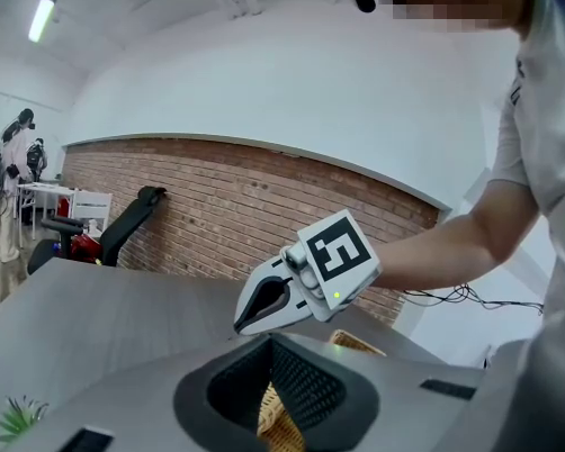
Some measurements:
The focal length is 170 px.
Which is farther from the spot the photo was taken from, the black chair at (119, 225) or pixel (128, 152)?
Pixel (128, 152).
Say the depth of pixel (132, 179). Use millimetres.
Around 1268 millimetres.
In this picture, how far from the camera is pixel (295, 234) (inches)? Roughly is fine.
Around 40 inches.
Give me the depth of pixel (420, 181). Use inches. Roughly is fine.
Around 31 inches.
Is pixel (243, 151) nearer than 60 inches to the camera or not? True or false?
True.
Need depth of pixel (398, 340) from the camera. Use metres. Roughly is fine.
Around 0.52 metres.
